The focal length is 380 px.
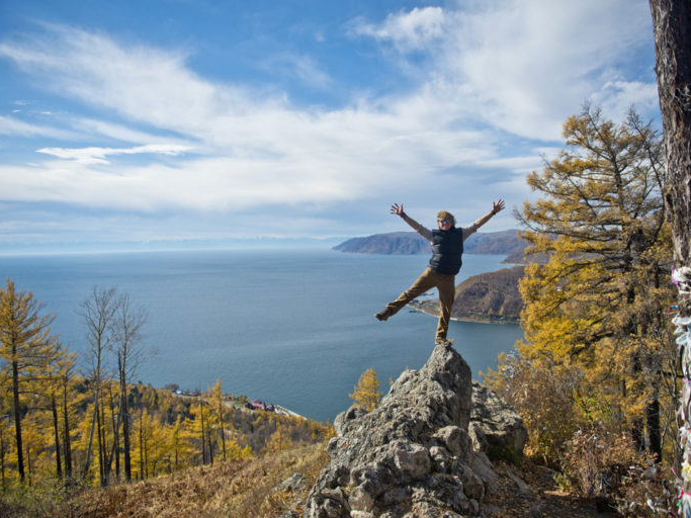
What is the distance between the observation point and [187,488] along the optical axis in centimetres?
1068

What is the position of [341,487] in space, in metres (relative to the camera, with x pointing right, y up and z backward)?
(-0.04, -2.62, -4.36)

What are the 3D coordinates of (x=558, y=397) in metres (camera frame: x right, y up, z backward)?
(4.35, -2.81, -7.53)

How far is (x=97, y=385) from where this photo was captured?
19.0 metres

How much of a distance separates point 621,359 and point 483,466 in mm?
5843

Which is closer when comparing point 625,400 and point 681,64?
point 681,64

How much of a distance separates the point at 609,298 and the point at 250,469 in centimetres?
1124

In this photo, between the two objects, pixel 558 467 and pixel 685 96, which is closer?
pixel 685 96

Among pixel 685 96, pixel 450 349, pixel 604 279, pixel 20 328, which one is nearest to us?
pixel 685 96

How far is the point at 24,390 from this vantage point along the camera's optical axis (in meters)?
21.0

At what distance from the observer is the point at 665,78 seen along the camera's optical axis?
121 inches

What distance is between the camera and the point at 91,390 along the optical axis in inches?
1008

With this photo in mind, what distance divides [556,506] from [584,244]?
755 centimetres

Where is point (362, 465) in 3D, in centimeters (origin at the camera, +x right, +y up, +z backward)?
(20, -233, -426)

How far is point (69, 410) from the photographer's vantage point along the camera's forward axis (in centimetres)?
2619

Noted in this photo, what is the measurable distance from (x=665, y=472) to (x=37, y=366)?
25.1m

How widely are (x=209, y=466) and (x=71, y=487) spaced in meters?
4.15

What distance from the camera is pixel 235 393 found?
53.9 m

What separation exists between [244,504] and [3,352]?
57.8 feet

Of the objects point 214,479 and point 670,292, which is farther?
point 214,479

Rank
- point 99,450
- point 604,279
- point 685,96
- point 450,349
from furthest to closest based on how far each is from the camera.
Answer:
point 99,450 > point 604,279 > point 450,349 > point 685,96

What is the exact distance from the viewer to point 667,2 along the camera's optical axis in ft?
9.88

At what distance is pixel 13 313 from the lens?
18.4 meters
